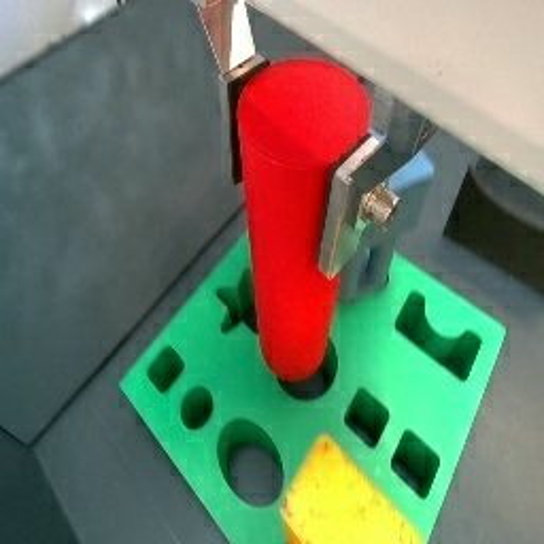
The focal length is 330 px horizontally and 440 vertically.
[request] Let me know whether pixel column 300, row 253 is farther from the camera than 0.2 meters. Return a boolean.
[reply] False
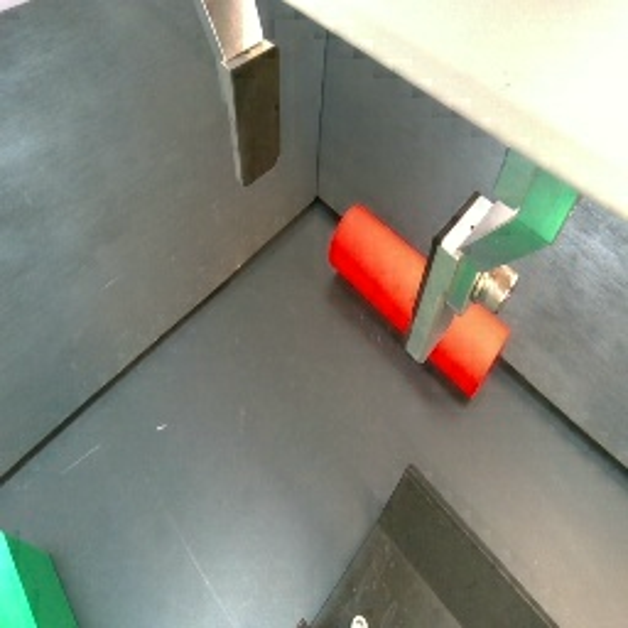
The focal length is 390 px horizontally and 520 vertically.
[request] Let me know whether pixel column 182, row 352 is farther from the camera than 0.2 meters. Return a boolean.
[reply] True
